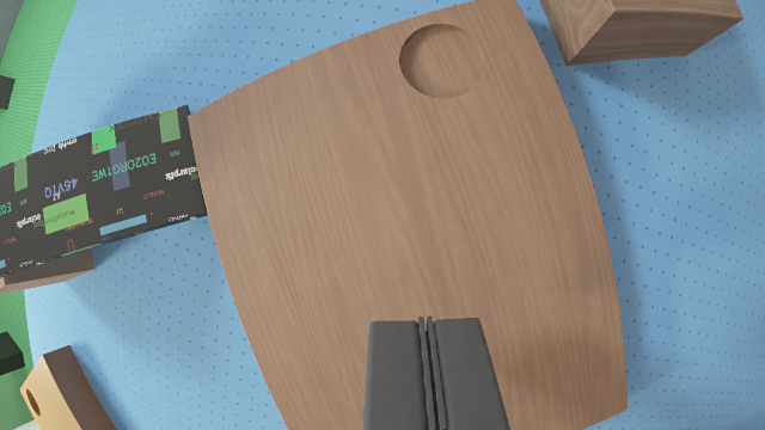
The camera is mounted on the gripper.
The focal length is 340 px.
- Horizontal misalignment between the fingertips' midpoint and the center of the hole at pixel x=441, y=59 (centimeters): 9
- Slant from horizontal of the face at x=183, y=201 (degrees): 32
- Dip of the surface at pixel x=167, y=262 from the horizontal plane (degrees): 0
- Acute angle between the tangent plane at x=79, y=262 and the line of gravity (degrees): 0
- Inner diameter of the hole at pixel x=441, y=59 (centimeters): 3
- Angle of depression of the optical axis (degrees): 81
